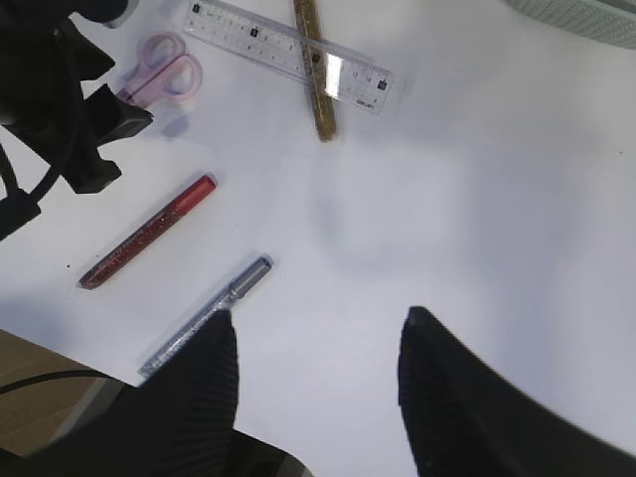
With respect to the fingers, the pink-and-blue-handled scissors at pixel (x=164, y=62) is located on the left.
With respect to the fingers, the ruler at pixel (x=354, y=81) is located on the right.
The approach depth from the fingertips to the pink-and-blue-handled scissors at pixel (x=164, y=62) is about 28.0 cm.
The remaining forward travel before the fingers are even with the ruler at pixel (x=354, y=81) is 24.0 cm.
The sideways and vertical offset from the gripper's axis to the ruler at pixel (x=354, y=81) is 3.1 cm to the right and 2.1 cm up.
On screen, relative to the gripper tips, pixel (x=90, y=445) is lower.
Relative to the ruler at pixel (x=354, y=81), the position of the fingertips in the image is lower.
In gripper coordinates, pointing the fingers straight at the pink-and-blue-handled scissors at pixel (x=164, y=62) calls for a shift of 10.6 cm to the left and 2.9 cm up.
